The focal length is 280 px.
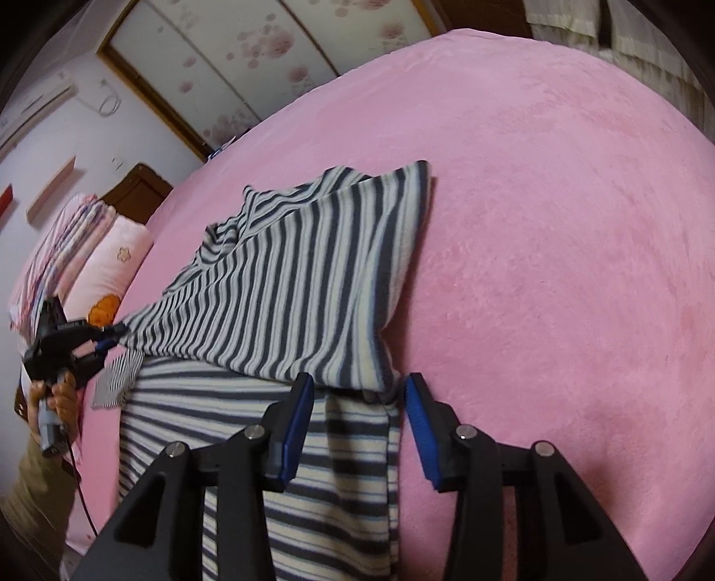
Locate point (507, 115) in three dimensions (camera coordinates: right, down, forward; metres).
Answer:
(0.144, -0.185, 0.186)

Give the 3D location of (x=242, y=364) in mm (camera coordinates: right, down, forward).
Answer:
(-85, 43, 183)

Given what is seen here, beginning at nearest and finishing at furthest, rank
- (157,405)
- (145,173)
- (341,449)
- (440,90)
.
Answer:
(341,449) < (157,405) < (440,90) < (145,173)

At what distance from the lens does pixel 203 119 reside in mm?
1616

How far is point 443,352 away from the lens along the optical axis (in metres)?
0.12

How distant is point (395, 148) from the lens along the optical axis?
0.803 feet

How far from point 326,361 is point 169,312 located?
0.29m

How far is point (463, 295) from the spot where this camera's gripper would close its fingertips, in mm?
67

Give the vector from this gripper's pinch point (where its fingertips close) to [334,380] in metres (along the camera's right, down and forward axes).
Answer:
(-0.013, -0.001, -0.002)

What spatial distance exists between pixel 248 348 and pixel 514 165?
23.8 centimetres

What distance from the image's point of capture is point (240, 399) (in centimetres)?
17.7

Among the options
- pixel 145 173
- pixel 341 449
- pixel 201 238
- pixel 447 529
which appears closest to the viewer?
pixel 447 529

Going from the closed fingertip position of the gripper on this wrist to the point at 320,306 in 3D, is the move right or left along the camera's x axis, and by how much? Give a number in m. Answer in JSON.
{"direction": "left", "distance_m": 0.025}

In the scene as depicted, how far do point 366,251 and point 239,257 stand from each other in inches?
6.29

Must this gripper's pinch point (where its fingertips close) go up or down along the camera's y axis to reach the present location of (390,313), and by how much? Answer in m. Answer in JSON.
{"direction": "up", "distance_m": 0.033}

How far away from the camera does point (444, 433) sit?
7.8cm

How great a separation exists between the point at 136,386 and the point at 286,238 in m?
0.34

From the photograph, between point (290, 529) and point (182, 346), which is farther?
point (182, 346)

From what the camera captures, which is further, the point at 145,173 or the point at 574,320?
the point at 145,173

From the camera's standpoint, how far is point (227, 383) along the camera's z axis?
191 millimetres

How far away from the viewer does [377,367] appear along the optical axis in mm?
118

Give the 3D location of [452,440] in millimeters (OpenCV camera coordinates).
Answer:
(29, 42, 74)

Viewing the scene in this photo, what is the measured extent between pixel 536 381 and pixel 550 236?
7.9 centimetres

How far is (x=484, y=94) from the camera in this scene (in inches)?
8.90

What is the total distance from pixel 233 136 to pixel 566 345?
2514mm

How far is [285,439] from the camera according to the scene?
75mm

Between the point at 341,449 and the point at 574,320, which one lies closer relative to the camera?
the point at 574,320
